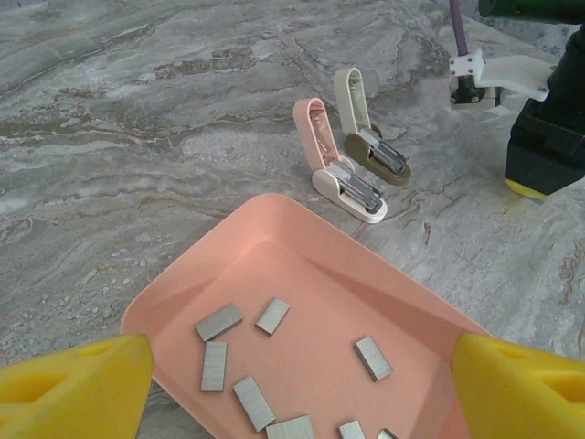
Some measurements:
[request] Depth estimate for the spot at x=464, y=394, please. Reply in plain English.
[reply] Roughly 0.087m.
[request] How far away does the spot at x=132, y=269 sit from the point where this was shot? Reply in plain English.
[reply] 0.240m from the camera.
[request] Okay, the spot at x=363, y=318 versus the spot at x=159, y=33: which one's closer to the camera? Reply in plain English.
[reply] I'd say the spot at x=363, y=318.
[request] the spot at x=379, y=78 vs the spot at x=360, y=210, which is further away
Reply in plain English.
[reply] The spot at x=379, y=78 sits farther back.
